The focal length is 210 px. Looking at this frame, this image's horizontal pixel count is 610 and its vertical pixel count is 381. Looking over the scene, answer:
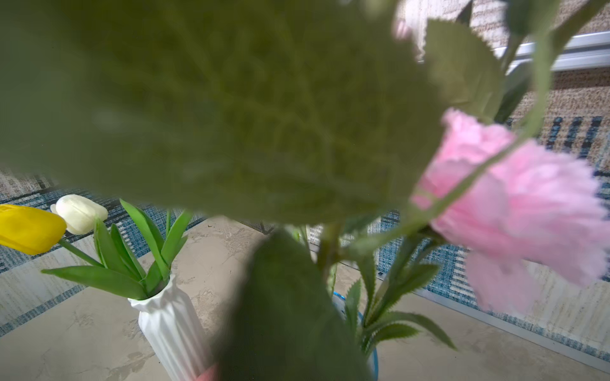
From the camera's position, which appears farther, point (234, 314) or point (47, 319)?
point (47, 319)

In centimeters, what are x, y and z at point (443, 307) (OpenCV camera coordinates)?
(26.6, 20.9, 40.1)

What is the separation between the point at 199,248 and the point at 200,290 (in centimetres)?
17.0

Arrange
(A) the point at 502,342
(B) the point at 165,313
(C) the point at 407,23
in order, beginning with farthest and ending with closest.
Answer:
(A) the point at 502,342
(C) the point at 407,23
(B) the point at 165,313

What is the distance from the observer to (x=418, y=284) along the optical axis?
0.10m

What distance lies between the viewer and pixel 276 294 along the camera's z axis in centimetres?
6.8

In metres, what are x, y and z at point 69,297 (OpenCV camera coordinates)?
(-0.631, 0.275, 0.581)

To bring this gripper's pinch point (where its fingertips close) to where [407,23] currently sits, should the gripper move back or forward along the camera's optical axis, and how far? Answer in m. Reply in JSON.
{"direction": "forward", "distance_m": 0.217}

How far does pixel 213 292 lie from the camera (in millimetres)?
496

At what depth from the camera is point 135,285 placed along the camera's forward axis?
0.835 ft

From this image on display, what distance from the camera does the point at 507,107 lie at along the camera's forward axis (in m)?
0.09

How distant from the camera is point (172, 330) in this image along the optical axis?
0.28m

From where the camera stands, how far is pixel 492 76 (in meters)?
0.08

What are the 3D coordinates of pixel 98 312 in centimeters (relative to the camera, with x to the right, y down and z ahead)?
(-46.4, 26.3, 48.8)

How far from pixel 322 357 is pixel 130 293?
0.29 m

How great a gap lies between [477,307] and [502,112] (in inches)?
17.99

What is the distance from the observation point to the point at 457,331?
1.186 ft

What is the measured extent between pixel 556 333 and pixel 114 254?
64.3cm

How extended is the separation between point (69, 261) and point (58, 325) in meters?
0.17

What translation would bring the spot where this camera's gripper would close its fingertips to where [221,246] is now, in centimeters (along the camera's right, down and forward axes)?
(-24.4, 11.2, 55.5)

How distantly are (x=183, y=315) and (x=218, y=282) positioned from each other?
0.24 meters

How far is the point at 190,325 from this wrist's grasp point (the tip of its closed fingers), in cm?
28.7

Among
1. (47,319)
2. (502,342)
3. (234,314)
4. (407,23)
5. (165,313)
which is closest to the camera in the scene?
(234,314)

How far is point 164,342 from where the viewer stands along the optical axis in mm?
277

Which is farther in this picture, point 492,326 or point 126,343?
point 126,343

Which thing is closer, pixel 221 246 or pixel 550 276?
pixel 550 276

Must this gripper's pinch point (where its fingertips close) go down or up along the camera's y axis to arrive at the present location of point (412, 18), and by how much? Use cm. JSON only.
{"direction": "up", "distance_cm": 27.8}
